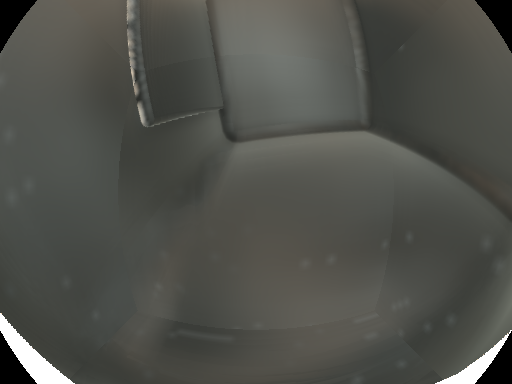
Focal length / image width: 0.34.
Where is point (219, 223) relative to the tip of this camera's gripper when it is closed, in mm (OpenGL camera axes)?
(-5, 7, 117)

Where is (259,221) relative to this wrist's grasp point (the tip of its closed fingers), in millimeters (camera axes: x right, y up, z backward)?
(5, 7, 119)

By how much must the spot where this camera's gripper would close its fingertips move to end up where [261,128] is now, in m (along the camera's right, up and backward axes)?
(0.008, 0.058, 0.041)

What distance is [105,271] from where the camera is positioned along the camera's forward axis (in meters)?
0.017

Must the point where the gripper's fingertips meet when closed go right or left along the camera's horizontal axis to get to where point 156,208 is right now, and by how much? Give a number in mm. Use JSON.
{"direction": "left", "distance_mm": 18}

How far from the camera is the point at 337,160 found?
0.207 feet

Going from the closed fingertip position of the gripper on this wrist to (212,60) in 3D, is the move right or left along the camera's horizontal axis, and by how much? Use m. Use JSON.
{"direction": "left", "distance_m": 0.023}

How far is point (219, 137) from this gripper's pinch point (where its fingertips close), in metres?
0.077

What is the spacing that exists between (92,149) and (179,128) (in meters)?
0.035

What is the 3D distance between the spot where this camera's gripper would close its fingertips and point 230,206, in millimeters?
112

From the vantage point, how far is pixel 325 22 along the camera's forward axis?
0.247 feet

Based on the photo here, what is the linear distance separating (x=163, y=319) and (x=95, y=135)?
0.100 ft

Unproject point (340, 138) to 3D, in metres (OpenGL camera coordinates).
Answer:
(0.050, 0.032, -0.093)

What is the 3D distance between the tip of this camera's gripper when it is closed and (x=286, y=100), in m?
0.095

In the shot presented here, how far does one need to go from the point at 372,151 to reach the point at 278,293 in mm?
76

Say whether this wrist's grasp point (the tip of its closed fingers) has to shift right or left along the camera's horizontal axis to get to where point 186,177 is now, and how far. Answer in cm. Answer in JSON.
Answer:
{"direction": "left", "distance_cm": 1.8}

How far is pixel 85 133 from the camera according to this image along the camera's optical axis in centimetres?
1.6
